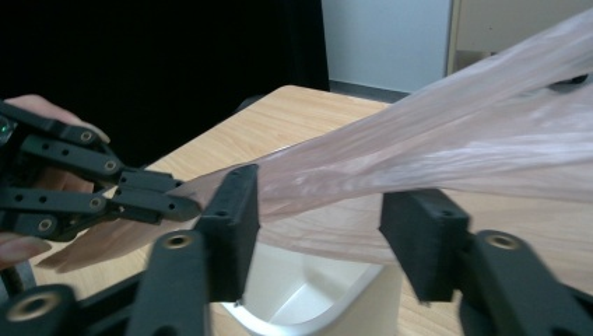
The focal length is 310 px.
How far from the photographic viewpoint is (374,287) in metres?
0.159

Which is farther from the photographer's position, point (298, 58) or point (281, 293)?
point (298, 58)

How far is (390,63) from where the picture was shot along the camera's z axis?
1.652 metres

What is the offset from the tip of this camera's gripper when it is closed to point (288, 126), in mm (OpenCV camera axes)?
(-22, -87, 483)

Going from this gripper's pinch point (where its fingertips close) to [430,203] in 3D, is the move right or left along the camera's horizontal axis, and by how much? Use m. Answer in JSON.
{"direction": "right", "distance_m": 0.026}

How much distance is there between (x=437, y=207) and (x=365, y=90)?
185.9cm

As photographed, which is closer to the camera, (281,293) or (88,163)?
(88,163)

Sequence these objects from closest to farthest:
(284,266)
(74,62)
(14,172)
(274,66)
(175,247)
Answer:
1. (175,247)
2. (14,172)
3. (284,266)
4. (74,62)
5. (274,66)

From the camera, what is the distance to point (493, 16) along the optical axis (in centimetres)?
126.9

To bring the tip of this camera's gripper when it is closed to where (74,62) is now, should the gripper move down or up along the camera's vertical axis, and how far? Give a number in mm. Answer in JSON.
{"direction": "up", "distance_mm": 355}

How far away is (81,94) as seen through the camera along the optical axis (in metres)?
1.035

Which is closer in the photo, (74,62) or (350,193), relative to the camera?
(350,193)

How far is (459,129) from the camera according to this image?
9.6 cm

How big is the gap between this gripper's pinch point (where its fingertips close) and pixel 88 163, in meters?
0.125

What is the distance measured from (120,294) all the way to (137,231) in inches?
4.59

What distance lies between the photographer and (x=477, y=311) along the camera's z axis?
2.50 inches

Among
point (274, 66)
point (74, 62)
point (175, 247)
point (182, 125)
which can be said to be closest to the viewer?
point (175, 247)

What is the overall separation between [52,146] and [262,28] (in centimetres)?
146.5

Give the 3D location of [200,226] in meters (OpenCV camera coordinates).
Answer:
(-0.022, 0.014, 0.071)

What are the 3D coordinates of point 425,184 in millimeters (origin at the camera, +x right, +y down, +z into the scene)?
(38, 5, 88)

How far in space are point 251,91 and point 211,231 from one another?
1.521 m

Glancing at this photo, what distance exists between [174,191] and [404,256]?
0.122 meters

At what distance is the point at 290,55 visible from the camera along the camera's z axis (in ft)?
5.309

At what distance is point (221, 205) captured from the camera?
0.076 meters

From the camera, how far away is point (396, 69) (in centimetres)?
165.4

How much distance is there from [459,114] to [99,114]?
1.261 m

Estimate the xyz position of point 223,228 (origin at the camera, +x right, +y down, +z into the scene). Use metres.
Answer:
(-0.017, 0.014, 0.070)
